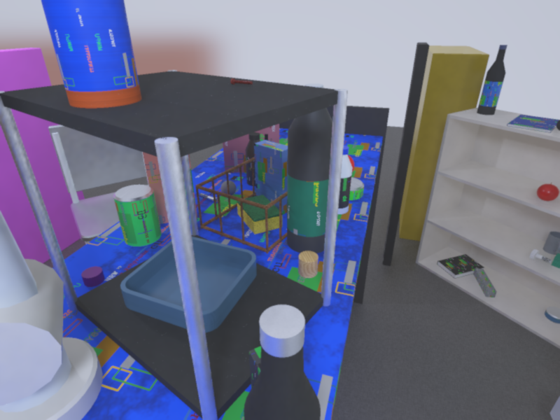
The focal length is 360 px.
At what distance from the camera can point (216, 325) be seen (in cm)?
51.0

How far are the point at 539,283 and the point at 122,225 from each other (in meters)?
2.04

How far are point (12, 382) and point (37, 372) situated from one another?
0.02m

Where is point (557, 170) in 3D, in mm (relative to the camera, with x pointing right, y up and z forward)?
(1283, 183, 1645)

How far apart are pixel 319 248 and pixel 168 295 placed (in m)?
0.29

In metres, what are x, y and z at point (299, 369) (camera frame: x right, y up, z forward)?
(0.013, -0.109, 0.243)

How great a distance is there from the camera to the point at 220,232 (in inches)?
29.71

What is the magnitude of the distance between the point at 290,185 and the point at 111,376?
0.40 m

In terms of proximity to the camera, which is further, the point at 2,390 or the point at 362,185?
the point at 362,185

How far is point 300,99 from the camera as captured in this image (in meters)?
0.37

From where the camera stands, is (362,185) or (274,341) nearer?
(274,341)

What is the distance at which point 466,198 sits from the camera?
2.06 m

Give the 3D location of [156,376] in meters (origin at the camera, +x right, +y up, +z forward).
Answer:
(-0.158, -0.213, 0.454)

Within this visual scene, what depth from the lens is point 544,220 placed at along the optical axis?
5.730 feet

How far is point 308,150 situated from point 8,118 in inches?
16.21

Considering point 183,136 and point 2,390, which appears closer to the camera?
point 183,136

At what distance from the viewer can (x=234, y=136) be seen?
0.982 ft

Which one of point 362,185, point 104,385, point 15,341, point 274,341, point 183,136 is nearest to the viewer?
point 274,341

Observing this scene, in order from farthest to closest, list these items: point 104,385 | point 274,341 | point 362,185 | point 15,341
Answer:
point 362,185 → point 104,385 → point 15,341 → point 274,341

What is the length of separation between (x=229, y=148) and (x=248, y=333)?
651mm

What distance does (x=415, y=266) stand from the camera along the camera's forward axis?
208.9 cm

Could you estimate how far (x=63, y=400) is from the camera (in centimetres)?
39.4

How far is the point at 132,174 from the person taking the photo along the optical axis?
1.93 metres
